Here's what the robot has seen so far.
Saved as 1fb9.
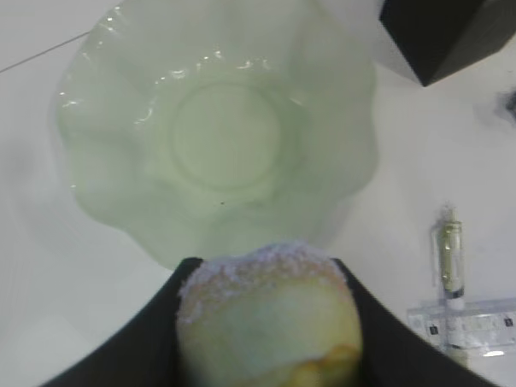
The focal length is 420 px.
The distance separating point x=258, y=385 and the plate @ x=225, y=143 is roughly 27 centimeters.
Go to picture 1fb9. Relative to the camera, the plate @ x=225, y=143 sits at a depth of 33 centimeters.
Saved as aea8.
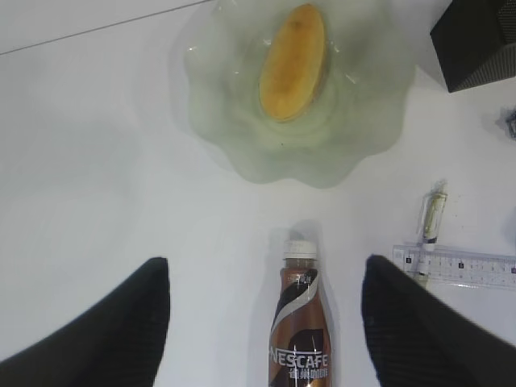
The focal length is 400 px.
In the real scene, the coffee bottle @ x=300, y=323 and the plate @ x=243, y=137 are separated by 19 centimeters, point to point.
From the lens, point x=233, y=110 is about 43 centimeters away.
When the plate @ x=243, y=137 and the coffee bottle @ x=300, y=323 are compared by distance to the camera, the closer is the coffee bottle.
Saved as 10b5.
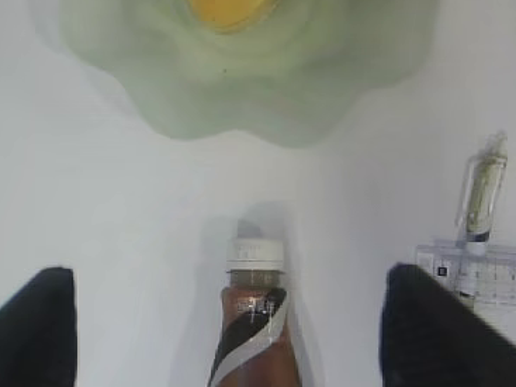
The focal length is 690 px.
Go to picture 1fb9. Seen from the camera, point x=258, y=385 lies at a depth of 7 centimeters.
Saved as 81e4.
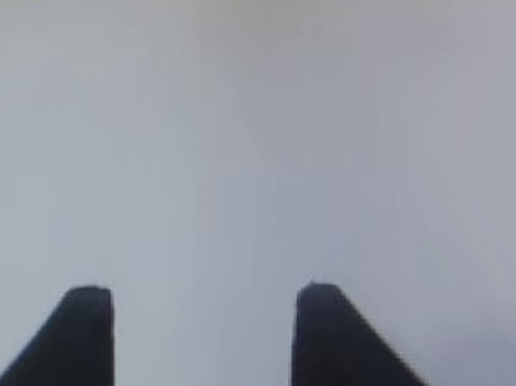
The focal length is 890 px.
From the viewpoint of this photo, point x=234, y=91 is 42 centimeters away.
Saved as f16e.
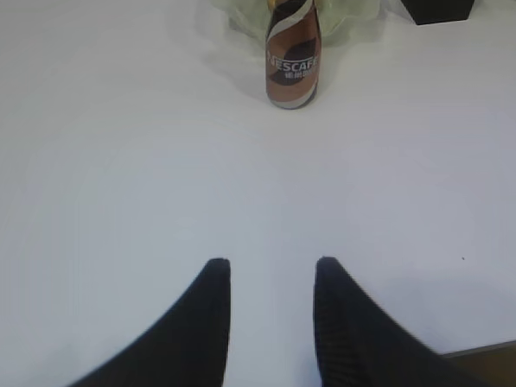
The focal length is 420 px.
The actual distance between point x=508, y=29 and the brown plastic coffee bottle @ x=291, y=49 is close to 33 centimeters.
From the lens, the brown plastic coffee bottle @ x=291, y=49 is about 40 centimeters away.
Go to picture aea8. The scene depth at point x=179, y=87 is 45 centimeters.
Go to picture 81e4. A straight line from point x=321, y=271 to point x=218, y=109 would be 9 centimeters long.
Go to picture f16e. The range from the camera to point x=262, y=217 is 39 centimeters.
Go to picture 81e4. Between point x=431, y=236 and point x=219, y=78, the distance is 12 centimeters.
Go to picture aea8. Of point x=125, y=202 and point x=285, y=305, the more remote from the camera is point x=125, y=202.
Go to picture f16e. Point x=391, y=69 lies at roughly 51 centimeters from the camera.
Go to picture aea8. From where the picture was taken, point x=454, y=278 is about 39 centimeters away.
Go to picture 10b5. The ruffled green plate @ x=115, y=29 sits 39 centimeters from the camera.
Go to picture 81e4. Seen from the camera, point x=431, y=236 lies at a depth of 38 centimeters.
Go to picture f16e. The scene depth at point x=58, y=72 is 52 centimeters.
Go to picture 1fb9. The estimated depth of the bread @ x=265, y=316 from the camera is 8 centimeters.
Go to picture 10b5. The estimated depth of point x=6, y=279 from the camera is 41 centimeters.
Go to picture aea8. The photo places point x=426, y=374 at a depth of 8 centimeters.
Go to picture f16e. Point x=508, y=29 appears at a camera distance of 55 centimeters.
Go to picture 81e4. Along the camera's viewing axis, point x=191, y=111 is 41 centimeters out.
